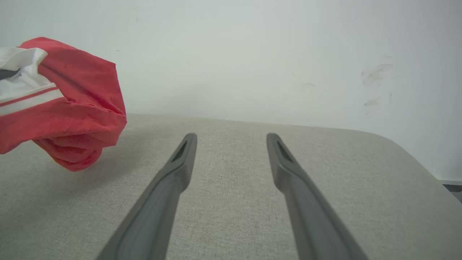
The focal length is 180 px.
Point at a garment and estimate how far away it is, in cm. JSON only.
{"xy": [63, 107], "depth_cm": 20.3}
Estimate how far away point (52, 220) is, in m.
0.224
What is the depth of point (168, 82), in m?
0.619
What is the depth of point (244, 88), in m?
0.589
